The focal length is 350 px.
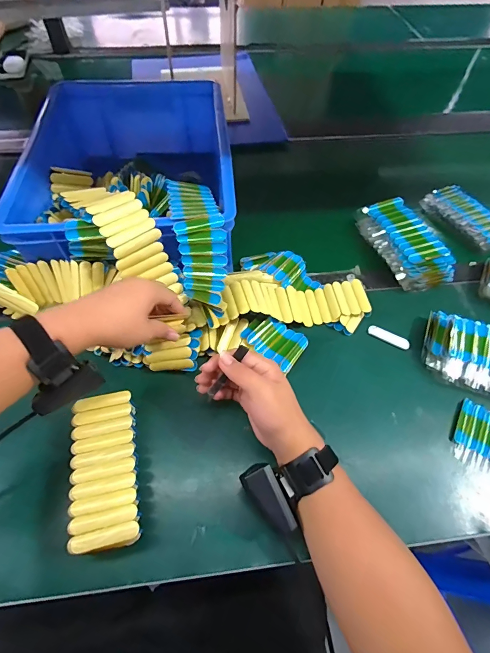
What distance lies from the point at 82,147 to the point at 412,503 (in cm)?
80.2

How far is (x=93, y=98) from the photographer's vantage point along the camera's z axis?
64.7cm

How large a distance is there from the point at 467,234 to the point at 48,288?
700 mm

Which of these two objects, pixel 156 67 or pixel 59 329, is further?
pixel 156 67

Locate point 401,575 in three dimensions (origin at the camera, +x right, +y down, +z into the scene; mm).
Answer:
(144, 228, 323)

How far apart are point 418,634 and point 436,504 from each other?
14.8 cm

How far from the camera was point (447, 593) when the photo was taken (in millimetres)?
896

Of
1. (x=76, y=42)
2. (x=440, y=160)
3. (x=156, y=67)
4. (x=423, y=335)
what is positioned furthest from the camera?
(x=440, y=160)

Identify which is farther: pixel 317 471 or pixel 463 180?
pixel 463 180

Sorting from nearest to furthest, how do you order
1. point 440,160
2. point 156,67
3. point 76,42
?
1. point 156,67
2. point 76,42
3. point 440,160

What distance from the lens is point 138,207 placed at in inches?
17.53

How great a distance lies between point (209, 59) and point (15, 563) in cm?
121.5

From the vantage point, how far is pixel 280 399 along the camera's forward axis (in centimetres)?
37.0

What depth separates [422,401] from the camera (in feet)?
1.58

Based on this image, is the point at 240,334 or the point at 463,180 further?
the point at 463,180

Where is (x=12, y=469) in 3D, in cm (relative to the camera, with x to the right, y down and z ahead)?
(-27.6, 16.9, 41.8)

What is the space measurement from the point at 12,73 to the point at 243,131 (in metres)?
0.66

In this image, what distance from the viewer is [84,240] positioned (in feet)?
1.41

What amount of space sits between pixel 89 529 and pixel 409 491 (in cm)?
35.7

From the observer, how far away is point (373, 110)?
2.43 metres

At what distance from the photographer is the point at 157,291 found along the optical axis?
1.323ft

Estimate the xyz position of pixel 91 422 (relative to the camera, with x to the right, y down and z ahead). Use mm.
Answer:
(-175, 110, 402)

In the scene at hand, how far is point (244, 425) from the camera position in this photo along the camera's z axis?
45.5cm
